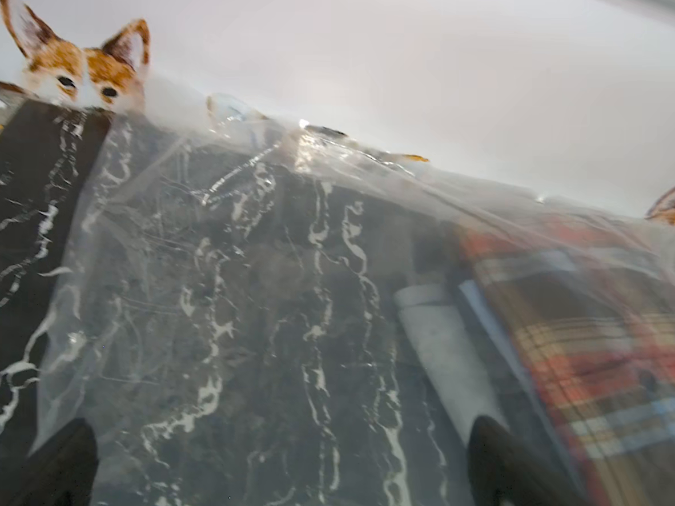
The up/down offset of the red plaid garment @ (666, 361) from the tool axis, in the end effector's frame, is 12.9 centimetres down.
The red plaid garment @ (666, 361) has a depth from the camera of 28.7 centimetres.
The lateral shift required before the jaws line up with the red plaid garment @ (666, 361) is 28.6 centimetres to the right.
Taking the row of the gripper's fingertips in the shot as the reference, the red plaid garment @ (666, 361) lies above it.
